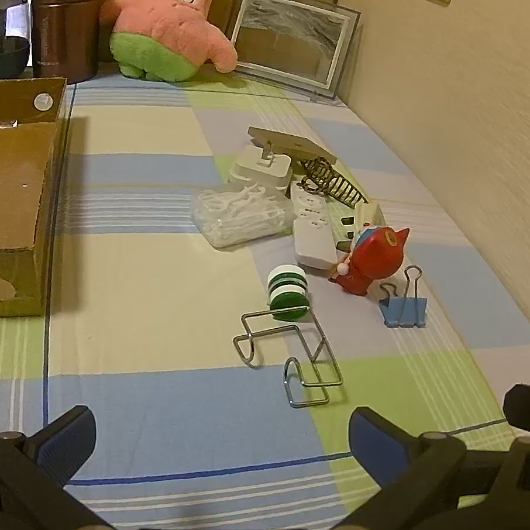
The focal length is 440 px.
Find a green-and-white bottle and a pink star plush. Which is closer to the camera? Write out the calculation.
Green-and-white bottle: pixel (289, 291), depth ≈ 31.8 cm
Pink star plush: pixel (172, 26), depth ≈ 55.0 cm
Comparison: 31.8 < 55.0
Answer: green-and-white bottle
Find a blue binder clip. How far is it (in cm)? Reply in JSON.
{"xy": [403, 302], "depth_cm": 35.0}
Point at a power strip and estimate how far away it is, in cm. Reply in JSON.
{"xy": [310, 227], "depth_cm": 39.4}
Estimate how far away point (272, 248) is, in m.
0.393
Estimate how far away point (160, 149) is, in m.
0.485
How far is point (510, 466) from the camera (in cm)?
7.1
